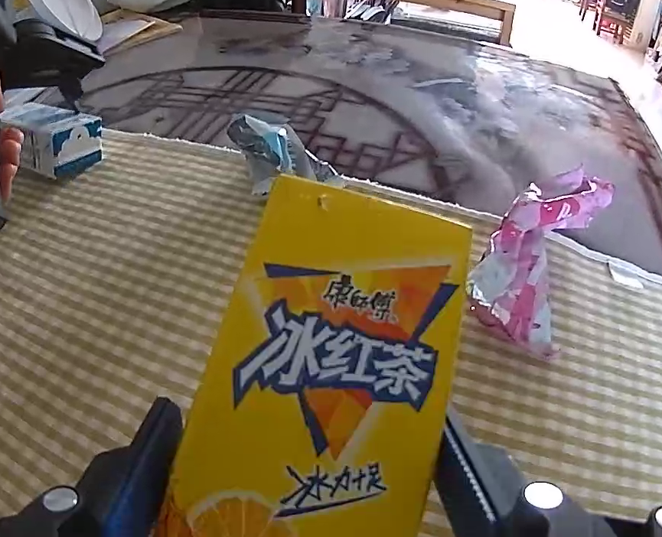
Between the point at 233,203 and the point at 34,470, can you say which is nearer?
the point at 34,470

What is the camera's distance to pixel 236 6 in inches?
29.87

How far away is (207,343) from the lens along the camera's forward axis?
0.226 m

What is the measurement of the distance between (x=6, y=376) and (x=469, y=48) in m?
0.627

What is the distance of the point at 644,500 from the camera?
0.169 metres

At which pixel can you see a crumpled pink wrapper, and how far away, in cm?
[526,264], 23.5 cm

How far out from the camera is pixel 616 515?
0.165 metres

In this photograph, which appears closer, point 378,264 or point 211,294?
point 378,264

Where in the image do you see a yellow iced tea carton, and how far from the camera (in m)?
[320,401], 0.096 m

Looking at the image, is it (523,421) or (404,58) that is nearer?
(523,421)

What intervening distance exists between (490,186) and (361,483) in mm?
293

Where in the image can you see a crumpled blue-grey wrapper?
(266,149)

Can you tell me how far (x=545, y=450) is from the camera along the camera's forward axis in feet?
0.627

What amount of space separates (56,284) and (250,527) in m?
0.224

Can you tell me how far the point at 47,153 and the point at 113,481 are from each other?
304 millimetres

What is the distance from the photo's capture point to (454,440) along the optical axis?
0.093 meters

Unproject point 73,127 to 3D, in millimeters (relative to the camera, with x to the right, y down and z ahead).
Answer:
(-192, -109, 306)

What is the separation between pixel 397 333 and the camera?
0.104m

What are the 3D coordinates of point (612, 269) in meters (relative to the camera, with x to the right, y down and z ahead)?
(0.190, -0.001, 0.278)

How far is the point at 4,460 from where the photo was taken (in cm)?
16.9
